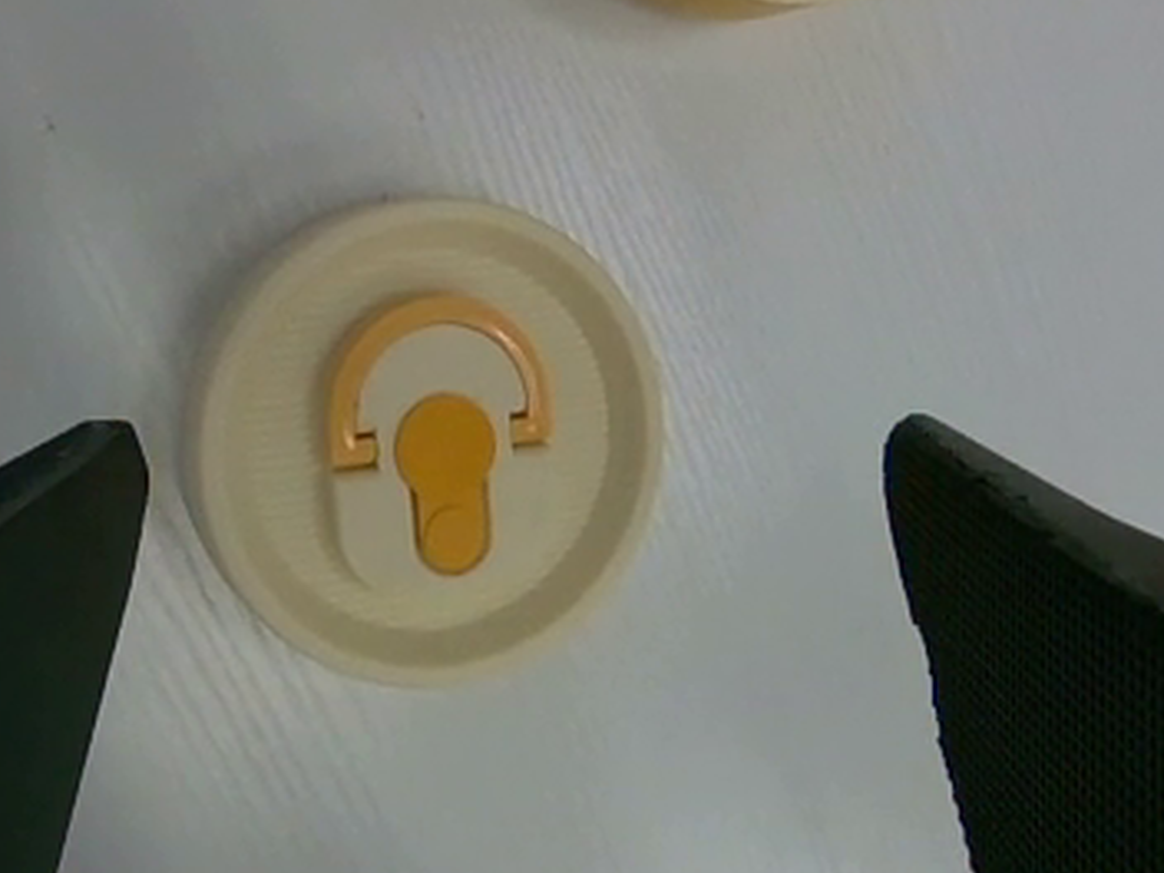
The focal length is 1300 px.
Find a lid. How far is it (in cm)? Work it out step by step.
Location: (428, 391)
Endpoints: (423, 203), (423, 682)
Size in pixels = 682 - 203 = 479 px
Actual size: about 11.2 cm
Distance from the camera = focal length * actual size / size in pixels = 1300 * 11.2 / 479 = 30.4 cm
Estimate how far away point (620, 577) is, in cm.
31.7
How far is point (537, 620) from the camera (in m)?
0.313
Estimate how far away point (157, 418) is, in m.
0.294
